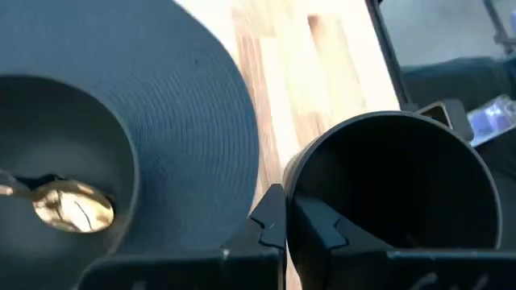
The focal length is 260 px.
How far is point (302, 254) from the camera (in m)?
0.081
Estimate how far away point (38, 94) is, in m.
0.173
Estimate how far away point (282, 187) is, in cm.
10.2
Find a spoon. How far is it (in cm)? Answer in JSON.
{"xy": [72, 205], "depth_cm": 18.8}
